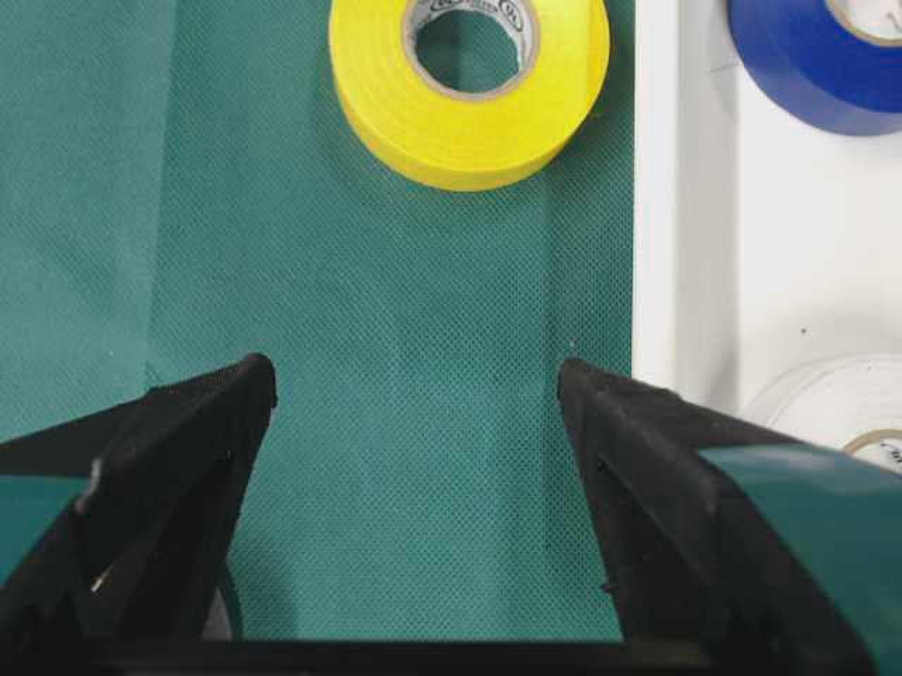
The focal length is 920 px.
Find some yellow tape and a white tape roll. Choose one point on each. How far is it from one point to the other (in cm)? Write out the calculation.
Yellow tape: at (448, 140), depth ≈ 23.7 cm
White tape roll: at (843, 402), depth ≈ 23.7 cm
Offset across the image ≈ 12.3 cm
Depth offset = 23.7 − 23.7 = 0.0 cm
Straight-line distance = √(offset across the image² + depth offset²) = √(12.3² + 0.0²) = 12.3 cm
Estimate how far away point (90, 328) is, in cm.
24.5
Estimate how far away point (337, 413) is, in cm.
24.8
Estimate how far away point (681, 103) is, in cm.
25.9
